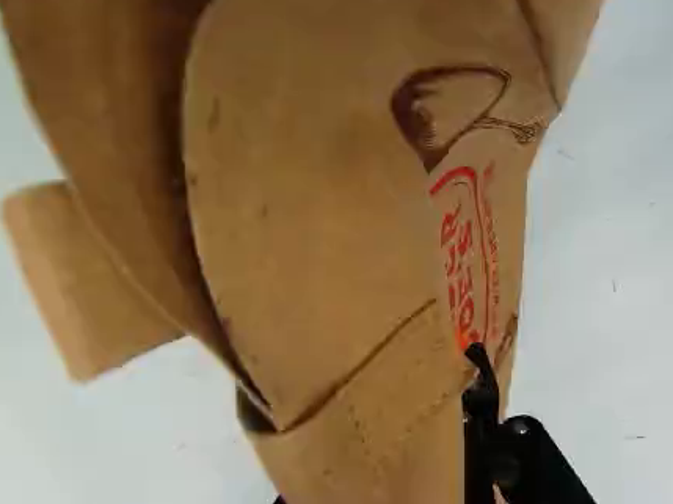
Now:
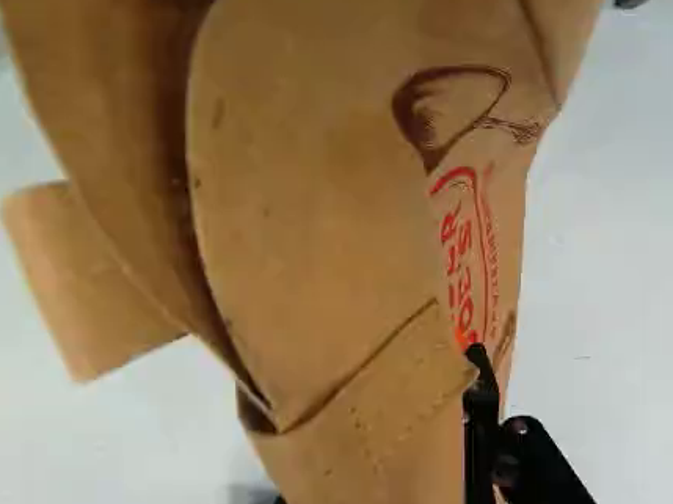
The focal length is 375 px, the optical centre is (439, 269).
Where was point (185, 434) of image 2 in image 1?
out of view
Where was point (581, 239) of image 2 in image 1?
[641, 288]
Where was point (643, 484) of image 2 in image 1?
out of view
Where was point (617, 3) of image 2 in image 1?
out of view
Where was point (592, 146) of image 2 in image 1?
[662, 168]
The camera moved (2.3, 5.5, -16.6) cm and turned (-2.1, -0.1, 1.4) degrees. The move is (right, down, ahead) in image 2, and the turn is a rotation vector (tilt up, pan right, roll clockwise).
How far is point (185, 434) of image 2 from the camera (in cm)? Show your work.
Same point in image 1: out of view, so can't triangulate
Depth by eye ~ 72.1 cm
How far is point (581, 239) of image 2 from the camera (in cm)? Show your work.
Same point in image 1: (641, 288)
Lens distortion: small
With the camera's turn undone = (641, 288) rotated by (2.1, 0.1, -1.4) degrees = (642, 269)
Shift in x = 642 - 581 = 61 px
Pixels from centre = 642 - 439 = 203 px
Depth = (focal length * move right - pixels from centre * move ahead) / shift = (375 * 2.3 - 203 * (-16.6)) / 61 = (862.5 - (-3369.8)) / 61 = 4232.3 / 61 = 69.4 cm
